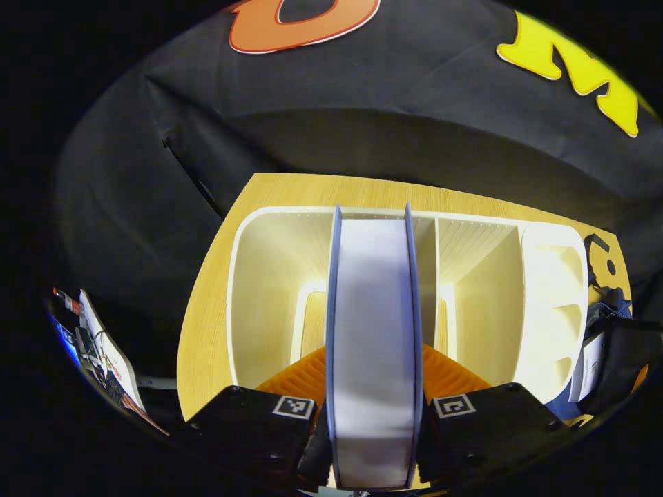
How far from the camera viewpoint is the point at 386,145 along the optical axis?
1.079 ft

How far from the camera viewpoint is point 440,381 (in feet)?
0.259

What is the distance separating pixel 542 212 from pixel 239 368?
622mm

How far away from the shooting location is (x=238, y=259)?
172 mm

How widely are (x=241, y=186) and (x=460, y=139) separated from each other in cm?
54.0

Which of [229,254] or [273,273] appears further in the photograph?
[229,254]

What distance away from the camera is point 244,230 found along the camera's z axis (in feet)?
0.577

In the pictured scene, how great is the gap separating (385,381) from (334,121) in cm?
37.9

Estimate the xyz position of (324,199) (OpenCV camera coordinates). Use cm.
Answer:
(-1.5, -10.5, 40.9)

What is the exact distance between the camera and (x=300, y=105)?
290mm

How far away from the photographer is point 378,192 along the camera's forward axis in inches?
15.74

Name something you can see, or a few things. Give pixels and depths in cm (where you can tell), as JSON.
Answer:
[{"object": "bookshelf", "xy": [547, 303]}, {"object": "book", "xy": [373, 331], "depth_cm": 10.0}]

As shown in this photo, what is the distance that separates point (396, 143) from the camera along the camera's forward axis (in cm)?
31.8

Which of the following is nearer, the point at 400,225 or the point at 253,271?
the point at 400,225

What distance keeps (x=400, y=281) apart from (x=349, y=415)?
8.4 cm

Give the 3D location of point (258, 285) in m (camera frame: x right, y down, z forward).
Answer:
(-0.070, 0.038, 0.198)

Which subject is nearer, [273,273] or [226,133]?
[273,273]

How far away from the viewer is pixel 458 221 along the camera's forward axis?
0.145m
